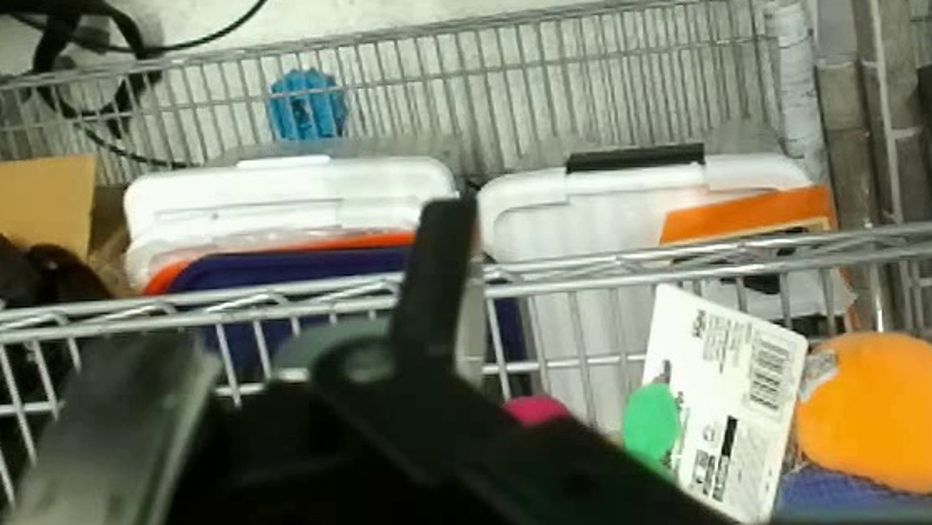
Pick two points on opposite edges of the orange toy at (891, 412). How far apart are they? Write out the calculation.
Actual size ≈ 6.5 cm
Endpoints: (871, 480), (914, 337)
Size in pixels = √((914 - 871)² + (480 - 337)²) = 149 px
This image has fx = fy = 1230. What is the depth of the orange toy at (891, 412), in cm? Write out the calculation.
Distance = focal length · actual size / size in pixels = 1230 · 6.5 / 149 = 53.7 cm
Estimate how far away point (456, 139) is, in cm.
129.4
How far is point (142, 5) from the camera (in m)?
1.326
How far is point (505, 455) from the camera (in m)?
0.093
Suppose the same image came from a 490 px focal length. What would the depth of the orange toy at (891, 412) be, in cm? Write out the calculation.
Distance = focal length · actual size / size in pixels = 490 · 6.5 / 149 = 21.4 cm
